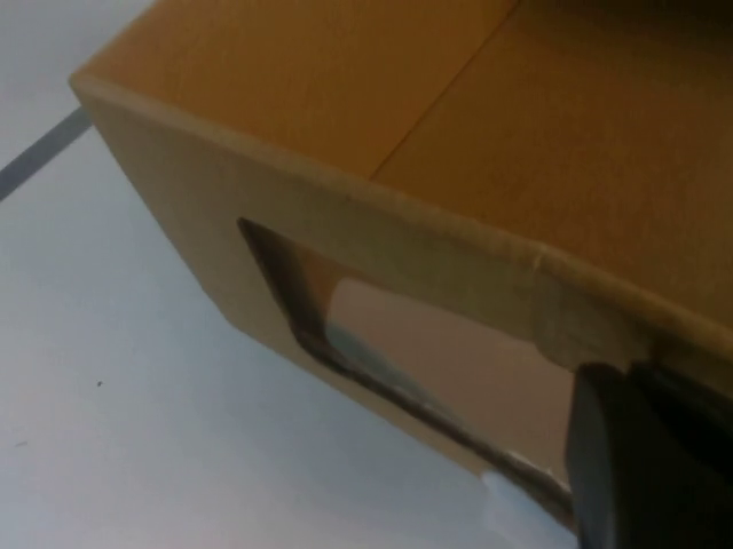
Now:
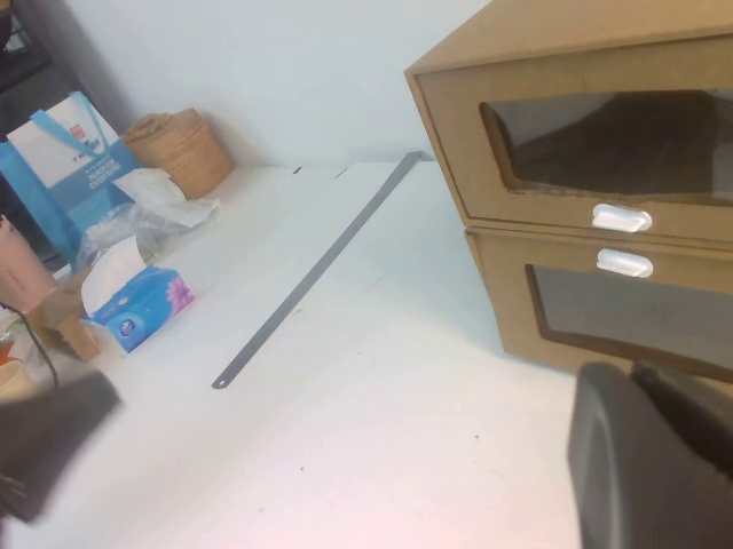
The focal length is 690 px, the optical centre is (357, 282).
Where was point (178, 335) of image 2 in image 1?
out of view
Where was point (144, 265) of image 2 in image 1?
out of view
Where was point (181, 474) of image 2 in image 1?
out of view
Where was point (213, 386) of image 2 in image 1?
out of view
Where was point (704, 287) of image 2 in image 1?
out of view
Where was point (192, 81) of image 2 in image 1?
out of view
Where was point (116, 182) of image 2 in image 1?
out of view
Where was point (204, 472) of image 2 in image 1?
out of view
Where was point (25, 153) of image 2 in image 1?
out of view
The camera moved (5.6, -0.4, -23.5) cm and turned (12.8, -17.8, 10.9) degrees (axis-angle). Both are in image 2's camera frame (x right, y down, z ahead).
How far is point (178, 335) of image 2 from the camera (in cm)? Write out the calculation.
Match in image 1: out of view, so can't triangulate
Depth ≈ 100.1 cm
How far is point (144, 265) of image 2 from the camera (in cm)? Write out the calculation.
Match in image 1: out of view, so can't triangulate
Depth ≈ 110.3 cm
